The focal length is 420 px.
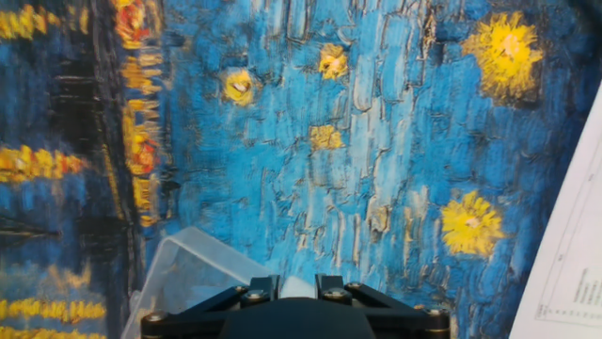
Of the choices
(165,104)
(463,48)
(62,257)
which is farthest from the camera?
(62,257)

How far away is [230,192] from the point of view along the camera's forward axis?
332mm

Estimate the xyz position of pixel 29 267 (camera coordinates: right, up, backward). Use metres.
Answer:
(-0.235, -0.088, -0.366)

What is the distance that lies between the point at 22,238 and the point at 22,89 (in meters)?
0.125

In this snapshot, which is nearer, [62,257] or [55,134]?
[55,134]

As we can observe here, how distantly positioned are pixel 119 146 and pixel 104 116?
1.00 inches

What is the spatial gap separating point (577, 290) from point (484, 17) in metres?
0.208

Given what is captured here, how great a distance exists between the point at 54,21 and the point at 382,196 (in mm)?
279

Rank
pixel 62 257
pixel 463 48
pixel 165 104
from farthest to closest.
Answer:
pixel 62 257 > pixel 165 104 > pixel 463 48

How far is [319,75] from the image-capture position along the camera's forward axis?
306mm

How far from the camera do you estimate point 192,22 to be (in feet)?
1.011

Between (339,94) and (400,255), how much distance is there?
130mm

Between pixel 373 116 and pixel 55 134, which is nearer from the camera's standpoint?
pixel 373 116

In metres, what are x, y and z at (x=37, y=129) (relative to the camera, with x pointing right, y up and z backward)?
(-0.212, 0.029, -0.339)

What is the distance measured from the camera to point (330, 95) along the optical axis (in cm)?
30.7

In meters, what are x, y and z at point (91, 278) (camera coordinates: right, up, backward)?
(-0.179, -0.095, -0.361)

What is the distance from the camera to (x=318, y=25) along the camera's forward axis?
300 millimetres

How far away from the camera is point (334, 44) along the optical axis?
30.1 cm

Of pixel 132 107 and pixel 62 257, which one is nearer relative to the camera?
pixel 132 107

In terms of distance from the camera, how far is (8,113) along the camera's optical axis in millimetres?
339

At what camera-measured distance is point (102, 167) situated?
34.0 cm

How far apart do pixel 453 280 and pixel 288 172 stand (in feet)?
0.495

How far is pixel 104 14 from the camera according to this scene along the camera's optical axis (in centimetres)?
31.5
